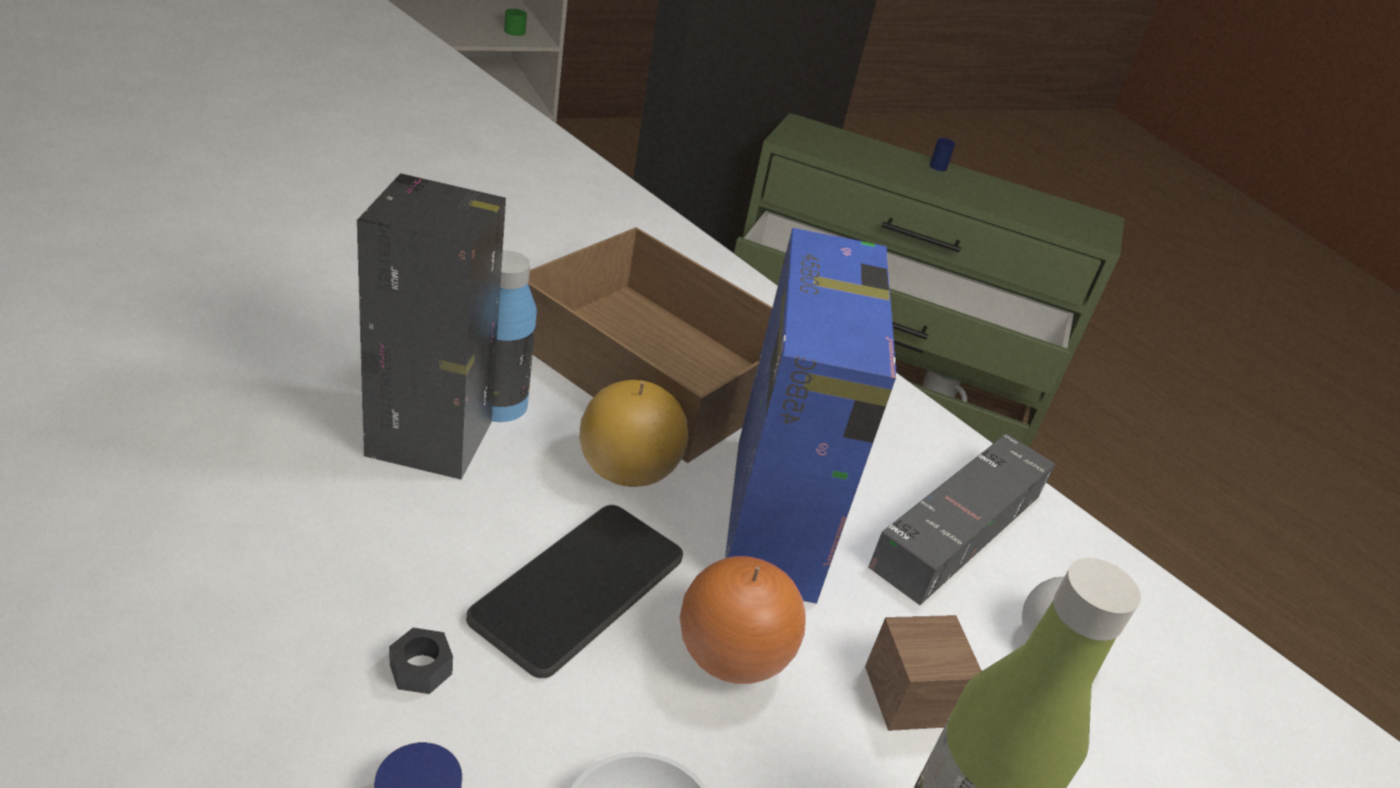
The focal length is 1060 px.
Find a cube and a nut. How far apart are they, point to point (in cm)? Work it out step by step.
Cube: at (920, 670), depth ≈ 62.3 cm
Nut: at (420, 647), depth ≈ 62.5 cm
Difference in the image plane ≈ 29.3 cm
Depth difference = 62.5 - 62.3 = 0.2 cm
Distance = √(difference in the image plane² + depth difference²) = √(29.3² + 0.2²) = 29.3 cm
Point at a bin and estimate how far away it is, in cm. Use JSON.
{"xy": [655, 324], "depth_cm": 94.1}
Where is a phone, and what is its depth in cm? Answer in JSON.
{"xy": [573, 590], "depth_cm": 67.8}
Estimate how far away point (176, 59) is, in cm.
120.6
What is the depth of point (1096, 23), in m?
3.893
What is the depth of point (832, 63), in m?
2.209
